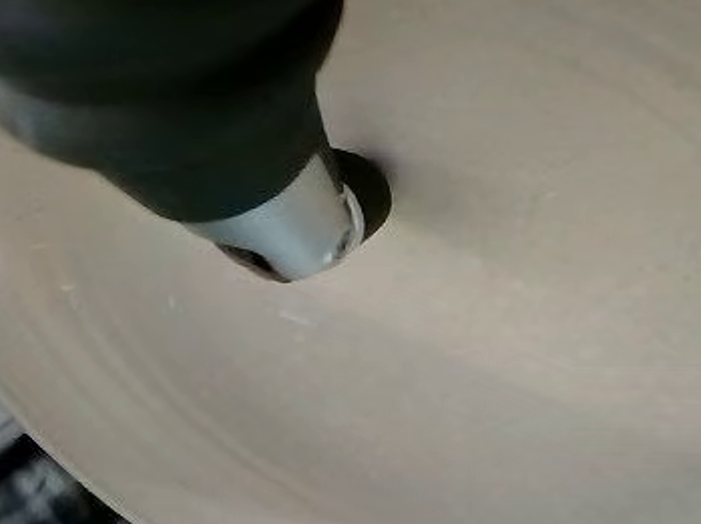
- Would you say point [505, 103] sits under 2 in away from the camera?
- no
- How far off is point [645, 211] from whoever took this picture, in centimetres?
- 11.2 cm.
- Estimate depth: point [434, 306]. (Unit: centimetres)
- It's 15.9 cm away.
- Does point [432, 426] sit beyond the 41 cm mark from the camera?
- no
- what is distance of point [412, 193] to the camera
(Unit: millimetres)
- That's 137 mm.
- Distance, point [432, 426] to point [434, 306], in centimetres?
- About 4.4 cm, straight-line.
